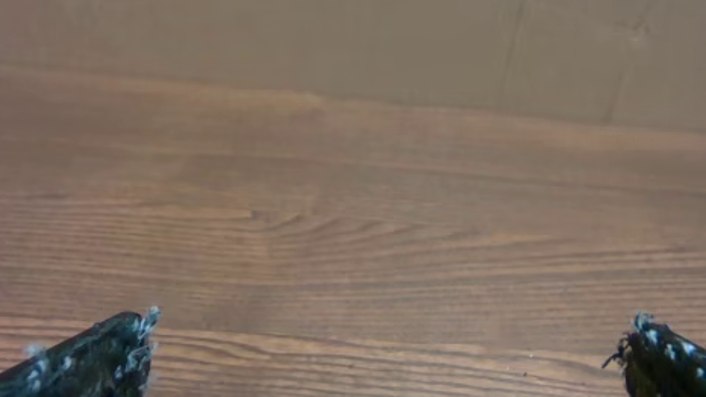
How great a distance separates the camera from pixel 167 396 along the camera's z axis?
27.0cm

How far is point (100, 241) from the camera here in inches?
14.43

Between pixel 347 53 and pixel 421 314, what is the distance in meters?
0.369

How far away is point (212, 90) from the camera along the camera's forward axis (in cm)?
60.3

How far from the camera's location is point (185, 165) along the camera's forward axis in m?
0.459

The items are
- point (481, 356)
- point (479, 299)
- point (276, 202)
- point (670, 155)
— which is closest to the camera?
point (481, 356)

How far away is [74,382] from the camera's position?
3.11 inches

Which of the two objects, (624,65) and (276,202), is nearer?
(276,202)

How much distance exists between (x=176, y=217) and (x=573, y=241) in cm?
31.9

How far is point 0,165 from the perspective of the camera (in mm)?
442

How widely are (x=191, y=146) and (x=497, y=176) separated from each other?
0.984 ft

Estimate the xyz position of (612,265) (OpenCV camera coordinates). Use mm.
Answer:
(205, 53, 374)

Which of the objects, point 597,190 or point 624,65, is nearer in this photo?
point 597,190

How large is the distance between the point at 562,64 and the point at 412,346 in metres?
0.431

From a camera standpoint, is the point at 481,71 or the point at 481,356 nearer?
the point at 481,356

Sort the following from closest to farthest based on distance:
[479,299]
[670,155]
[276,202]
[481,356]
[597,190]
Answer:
[481,356], [479,299], [276,202], [597,190], [670,155]

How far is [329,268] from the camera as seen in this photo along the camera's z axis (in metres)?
0.355

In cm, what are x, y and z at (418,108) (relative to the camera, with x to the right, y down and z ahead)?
(8.2, -11.1, 59.8)

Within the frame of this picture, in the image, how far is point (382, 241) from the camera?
0.384 meters

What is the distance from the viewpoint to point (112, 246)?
1.195 feet

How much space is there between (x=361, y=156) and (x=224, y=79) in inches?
9.27

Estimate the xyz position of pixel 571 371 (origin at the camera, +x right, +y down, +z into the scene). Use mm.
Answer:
(132, 105, 291)

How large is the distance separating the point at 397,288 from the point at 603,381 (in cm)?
13.9
